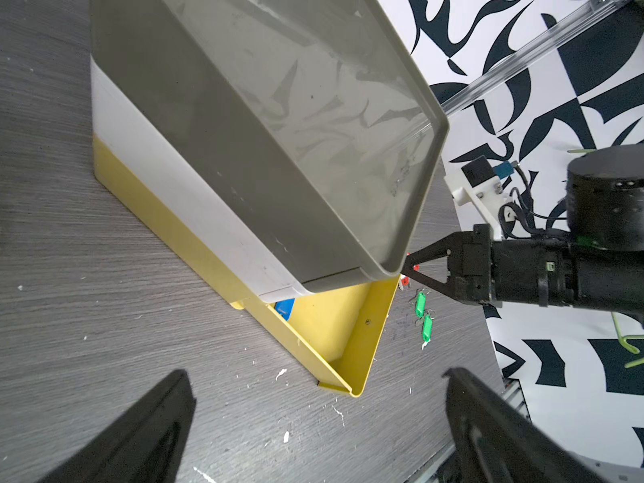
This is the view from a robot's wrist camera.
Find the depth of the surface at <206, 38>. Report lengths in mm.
Approx. 114 mm
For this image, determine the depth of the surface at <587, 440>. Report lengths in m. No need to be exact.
Approx. 0.62 m
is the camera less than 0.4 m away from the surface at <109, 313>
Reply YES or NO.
YES
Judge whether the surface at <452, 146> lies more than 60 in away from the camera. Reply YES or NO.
NO
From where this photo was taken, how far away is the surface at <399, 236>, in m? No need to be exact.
Approx. 0.17 m
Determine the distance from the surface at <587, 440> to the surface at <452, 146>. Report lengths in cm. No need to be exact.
Approx. 75 cm
